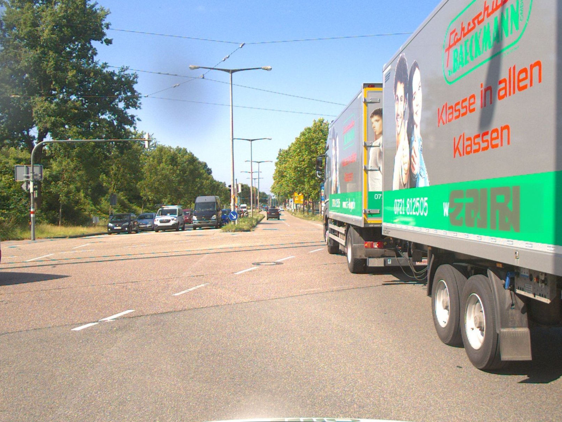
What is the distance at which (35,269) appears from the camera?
15337 mm

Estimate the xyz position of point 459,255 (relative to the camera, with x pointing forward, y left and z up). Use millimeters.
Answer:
(6427, -2025, -486)

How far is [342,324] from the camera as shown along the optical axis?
7490 mm

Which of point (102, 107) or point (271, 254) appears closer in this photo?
point (271, 254)

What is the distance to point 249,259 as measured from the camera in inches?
639

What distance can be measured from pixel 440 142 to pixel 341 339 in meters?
2.45

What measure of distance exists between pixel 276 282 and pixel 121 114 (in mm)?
46170

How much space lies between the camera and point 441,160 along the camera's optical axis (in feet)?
20.6

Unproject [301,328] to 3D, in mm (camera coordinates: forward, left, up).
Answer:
(7232, -260, -1421)

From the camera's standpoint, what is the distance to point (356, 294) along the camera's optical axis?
987 centimetres

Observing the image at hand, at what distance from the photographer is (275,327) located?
7.35 m

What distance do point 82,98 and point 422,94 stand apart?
159ft

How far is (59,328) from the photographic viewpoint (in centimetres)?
772

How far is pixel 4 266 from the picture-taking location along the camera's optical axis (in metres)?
11.8

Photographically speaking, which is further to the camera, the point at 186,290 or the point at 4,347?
the point at 186,290

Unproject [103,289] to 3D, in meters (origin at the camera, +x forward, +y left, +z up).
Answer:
(11.12, 3.47, -1.46)

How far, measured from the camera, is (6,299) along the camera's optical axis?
1011 centimetres

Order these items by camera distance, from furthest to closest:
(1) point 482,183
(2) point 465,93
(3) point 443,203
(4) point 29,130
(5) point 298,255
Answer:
(4) point 29,130 → (5) point 298,255 → (3) point 443,203 → (2) point 465,93 → (1) point 482,183

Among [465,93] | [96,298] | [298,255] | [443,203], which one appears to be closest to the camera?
[465,93]

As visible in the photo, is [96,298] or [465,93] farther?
[96,298]

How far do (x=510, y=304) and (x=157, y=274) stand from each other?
389 inches

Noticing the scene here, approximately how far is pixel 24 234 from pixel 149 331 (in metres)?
31.2

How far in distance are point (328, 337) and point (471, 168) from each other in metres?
2.56
